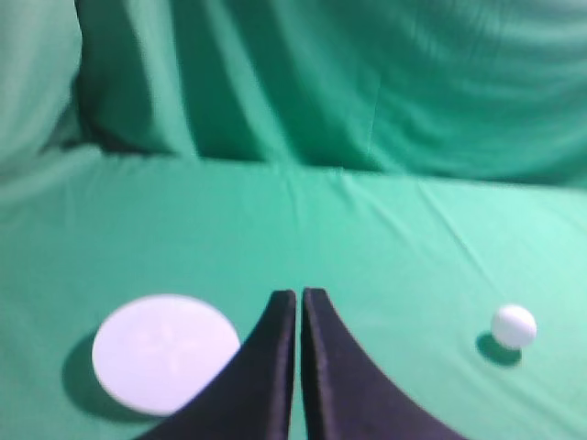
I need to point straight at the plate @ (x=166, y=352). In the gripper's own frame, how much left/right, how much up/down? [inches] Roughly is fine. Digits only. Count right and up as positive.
-4, -7
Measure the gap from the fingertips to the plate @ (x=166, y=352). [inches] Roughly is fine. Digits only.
11
